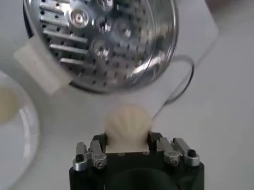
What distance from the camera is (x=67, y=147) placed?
0.473 meters

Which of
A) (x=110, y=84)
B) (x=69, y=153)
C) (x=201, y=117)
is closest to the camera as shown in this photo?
(x=110, y=84)

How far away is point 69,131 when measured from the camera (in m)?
0.475

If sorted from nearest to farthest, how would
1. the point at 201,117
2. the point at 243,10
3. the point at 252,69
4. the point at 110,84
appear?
the point at 110,84 → the point at 201,117 → the point at 252,69 → the point at 243,10

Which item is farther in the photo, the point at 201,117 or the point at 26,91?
the point at 201,117

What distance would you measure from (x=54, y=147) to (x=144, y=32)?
0.383 metres

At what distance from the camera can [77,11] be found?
0.332 meters

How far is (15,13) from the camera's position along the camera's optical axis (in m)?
0.402

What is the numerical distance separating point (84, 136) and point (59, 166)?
4.22 inches

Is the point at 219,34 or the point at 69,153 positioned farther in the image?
the point at 219,34

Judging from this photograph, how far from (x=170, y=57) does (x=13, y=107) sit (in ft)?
1.261

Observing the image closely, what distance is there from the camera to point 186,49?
68.8cm

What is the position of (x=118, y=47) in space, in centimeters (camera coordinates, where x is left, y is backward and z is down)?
(2.0, -38.2, -10.6)

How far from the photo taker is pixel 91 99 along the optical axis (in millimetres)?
510

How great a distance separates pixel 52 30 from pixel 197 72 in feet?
1.756

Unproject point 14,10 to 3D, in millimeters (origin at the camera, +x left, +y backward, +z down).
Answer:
(273, -400, -205)

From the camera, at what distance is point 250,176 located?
0.804m

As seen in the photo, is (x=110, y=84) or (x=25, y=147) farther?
(x=25, y=147)

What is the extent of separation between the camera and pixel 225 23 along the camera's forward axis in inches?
33.21

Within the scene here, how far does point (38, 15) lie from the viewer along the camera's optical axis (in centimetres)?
29.3

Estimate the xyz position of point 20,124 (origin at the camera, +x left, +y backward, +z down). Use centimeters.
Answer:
(26.3, -40.3, 7.3)

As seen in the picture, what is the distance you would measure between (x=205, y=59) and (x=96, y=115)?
1.625ft

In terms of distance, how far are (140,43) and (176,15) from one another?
3.82 inches
